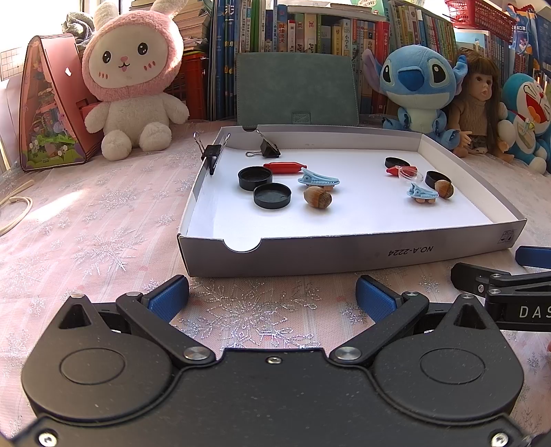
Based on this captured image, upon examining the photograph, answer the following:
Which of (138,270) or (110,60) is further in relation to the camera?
(110,60)

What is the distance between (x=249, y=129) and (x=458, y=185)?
0.933 ft

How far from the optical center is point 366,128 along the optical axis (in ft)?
1.085

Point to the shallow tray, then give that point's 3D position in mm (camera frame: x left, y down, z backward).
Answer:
(344, 248), at (-41, 18, -146)

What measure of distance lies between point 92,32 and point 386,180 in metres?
0.706

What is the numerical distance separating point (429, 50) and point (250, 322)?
48.2cm

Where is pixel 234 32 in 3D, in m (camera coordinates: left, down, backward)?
(0.072, -0.336, -0.376)

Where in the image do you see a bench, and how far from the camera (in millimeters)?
(103, 240), 181 millimeters

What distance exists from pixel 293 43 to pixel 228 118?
0.201 metres

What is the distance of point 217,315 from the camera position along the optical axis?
137mm

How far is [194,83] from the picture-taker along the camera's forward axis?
41.1 cm

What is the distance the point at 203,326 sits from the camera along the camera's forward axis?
0.130 meters

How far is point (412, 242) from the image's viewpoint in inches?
5.87

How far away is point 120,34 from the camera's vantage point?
24.0 cm

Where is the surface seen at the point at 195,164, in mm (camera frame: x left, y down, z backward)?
(94, -63, -295)

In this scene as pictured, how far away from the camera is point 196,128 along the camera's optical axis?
0.420 metres

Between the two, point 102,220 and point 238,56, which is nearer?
point 102,220

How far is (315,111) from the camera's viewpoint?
412 millimetres

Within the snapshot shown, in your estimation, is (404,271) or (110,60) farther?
(110,60)
